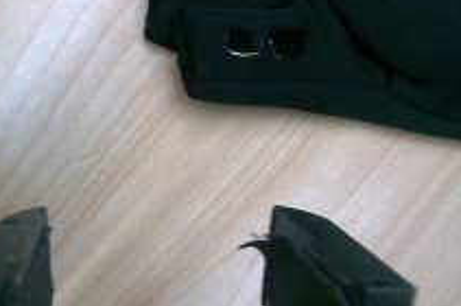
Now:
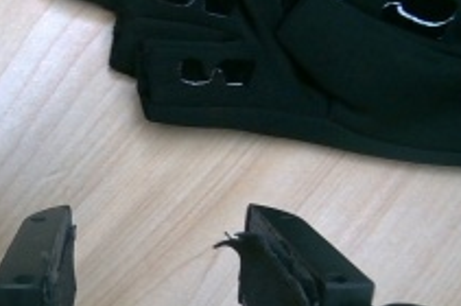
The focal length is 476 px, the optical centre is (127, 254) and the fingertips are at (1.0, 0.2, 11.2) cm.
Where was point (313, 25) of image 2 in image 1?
out of view
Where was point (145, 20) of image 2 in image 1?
out of view
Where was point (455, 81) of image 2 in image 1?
out of view
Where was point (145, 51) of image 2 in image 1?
[187, 19]
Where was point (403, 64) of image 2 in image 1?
out of view
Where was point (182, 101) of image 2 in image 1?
[228, 76]
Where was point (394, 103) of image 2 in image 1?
out of view
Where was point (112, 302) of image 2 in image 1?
[151, 298]
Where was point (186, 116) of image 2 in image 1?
[231, 94]
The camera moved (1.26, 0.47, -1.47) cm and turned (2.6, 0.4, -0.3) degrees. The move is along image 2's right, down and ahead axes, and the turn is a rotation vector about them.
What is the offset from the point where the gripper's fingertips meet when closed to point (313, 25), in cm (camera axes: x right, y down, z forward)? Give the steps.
Match in image 1: out of view, so can't triangulate
Depth by eye: about 18.7 cm
Right of the camera = (x - centre x) * depth / focal length = (313 - 127) * 18.7 / 476 = 7.3 cm
Down from the camera = (y - centre y) * depth / focal length = (25 - 254) * 18.7 / 476 = -9.0 cm
Offset = (right, down, depth) - fingertips = (7.3, -9.0, 18.7) - (1.0, 0.2, 11.2) = (6.3, -9.2, 7.5) cm
Would closing now pinch that exact spot? no
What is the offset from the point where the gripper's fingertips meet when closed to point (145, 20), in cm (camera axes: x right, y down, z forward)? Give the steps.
Match in image 1: out of view, so can't triangulate
Depth by eye: about 18.2 cm
Right of the camera = (x - centre x) * depth / focal length = (145 - 127) * 18.2 / 476 = 0.7 cm
Down from the camera = (y - centre y) * depth / focal length = (20 - 254) * 18.2 / 476 = -8.9 cm
Offset = (right, down, depth) - fingertips = (0.7, -8.9, 18.2) - (1.0, 0.2, 11.2) = (-0.3, -9.1, 7.0) cm
Would closing now pinch that exact spot? no
